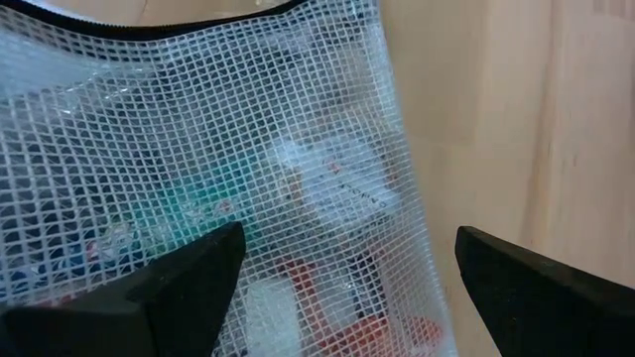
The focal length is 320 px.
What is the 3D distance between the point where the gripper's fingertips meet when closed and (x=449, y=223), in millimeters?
78

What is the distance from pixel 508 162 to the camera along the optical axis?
16.9cm

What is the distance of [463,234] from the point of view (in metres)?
0.10

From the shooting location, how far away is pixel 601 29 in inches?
7.16

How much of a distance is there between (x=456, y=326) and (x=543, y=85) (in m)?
0.14

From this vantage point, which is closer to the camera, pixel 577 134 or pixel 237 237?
pixel 237 237

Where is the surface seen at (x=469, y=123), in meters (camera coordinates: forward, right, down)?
(0.169, 0.079, -0.031)

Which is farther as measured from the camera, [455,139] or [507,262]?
[455,139]

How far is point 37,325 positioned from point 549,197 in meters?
0.20

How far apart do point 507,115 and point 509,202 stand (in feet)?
0.15

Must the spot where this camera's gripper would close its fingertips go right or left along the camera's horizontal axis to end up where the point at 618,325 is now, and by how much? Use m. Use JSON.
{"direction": "right", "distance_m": 0.041}

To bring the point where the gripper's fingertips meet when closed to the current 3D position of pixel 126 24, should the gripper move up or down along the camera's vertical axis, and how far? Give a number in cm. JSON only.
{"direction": "up", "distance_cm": 9.6}

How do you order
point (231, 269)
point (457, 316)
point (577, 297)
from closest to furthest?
point (577, 297) → point (231, 269) → point (457, 316)

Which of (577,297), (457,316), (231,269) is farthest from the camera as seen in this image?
(457,316)

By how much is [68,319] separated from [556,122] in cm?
21.5

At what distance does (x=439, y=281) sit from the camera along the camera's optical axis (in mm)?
160

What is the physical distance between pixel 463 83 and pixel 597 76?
80 mm

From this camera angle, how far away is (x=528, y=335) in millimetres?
74

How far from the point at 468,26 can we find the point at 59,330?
20.5 cm

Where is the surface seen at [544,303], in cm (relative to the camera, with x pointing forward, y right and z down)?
(7.0, 4.9, 2.7)

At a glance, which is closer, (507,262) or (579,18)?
(507,262)

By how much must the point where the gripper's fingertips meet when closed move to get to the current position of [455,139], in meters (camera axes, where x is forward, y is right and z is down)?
(0.058, 0.061, -0.041)

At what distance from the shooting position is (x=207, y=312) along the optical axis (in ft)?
0.27

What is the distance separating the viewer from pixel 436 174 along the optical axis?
165mm

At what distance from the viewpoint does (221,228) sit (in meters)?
0.10

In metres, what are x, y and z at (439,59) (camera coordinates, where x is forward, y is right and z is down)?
(0.171, 0.064, -0.066)

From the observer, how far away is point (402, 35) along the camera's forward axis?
17.0 cm
